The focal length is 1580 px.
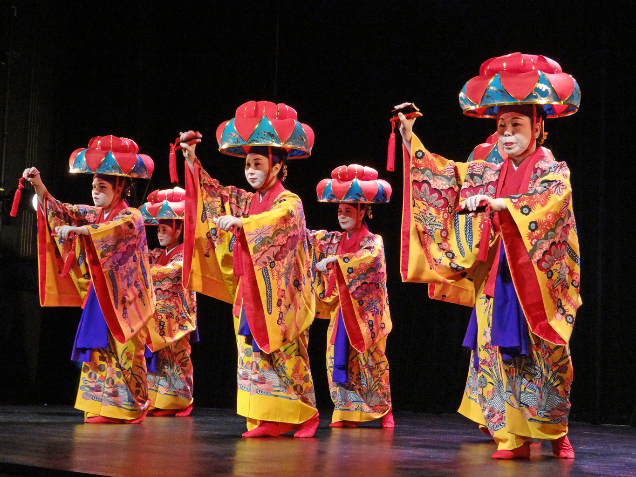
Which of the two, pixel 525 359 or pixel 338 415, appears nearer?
pixel 525 359

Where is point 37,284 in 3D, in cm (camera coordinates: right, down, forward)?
(-234, 39, 1320)

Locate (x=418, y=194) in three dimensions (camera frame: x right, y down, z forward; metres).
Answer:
(0.43, -0.19, 6.82)

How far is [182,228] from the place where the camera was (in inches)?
470

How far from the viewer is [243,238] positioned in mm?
7764

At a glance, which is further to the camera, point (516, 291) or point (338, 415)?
point (338, 415)

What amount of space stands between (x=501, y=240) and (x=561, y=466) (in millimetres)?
951

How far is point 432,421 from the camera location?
36.5ft

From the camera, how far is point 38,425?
8.94 metres

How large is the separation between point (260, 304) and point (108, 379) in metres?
1.66

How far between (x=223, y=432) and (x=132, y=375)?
2.79 ft

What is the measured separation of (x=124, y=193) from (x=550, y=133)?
11.9 ft

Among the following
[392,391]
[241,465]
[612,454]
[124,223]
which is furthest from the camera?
[392,391]

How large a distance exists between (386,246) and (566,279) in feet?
21.9

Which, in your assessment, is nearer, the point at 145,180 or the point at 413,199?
the point at 413,199

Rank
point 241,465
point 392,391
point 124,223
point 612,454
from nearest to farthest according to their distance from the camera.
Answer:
point 241,465 → point 612,454 → point 124,223 → point 392,391

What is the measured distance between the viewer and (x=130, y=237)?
369 inches

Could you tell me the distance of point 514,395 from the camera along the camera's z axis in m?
6.41

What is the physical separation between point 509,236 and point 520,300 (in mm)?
256

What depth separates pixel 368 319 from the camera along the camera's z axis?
1003 centimetres

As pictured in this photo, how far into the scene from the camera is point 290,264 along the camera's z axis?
802cm

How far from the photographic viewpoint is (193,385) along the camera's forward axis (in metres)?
13.5

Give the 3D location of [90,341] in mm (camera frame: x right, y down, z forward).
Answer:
(-1289, 584, 8956)
